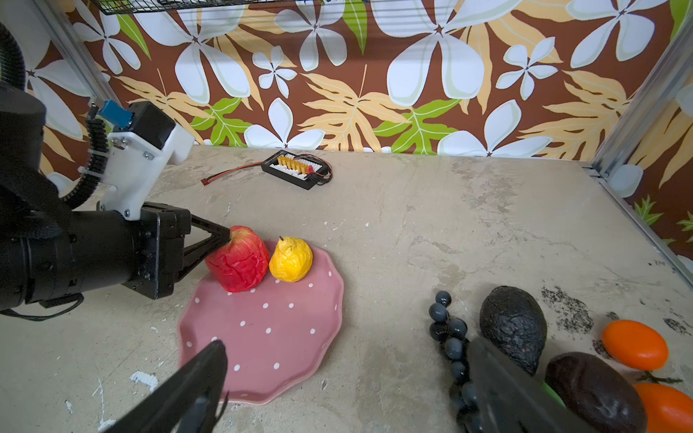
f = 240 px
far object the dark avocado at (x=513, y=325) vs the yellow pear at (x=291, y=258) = yellow pear
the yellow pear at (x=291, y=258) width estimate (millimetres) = 50
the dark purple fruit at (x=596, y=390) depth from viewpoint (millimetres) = 194
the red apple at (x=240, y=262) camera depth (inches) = 11
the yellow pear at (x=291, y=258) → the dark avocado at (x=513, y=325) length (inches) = 10
